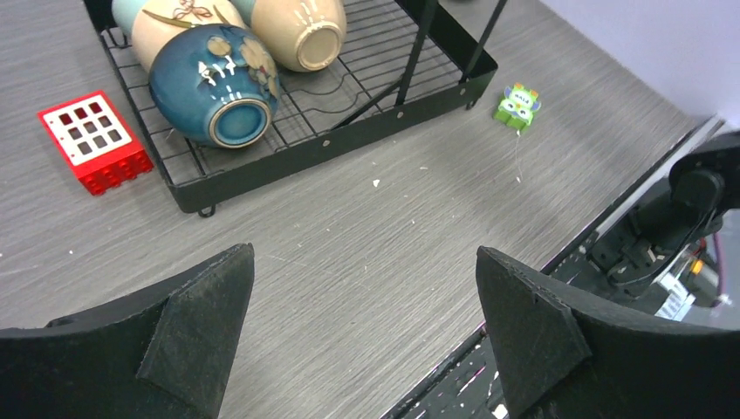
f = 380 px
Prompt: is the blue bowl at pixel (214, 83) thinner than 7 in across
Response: yep

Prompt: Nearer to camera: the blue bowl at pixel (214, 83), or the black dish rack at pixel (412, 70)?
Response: blue bowl

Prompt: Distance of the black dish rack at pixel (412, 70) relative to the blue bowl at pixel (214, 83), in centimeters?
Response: 18.5

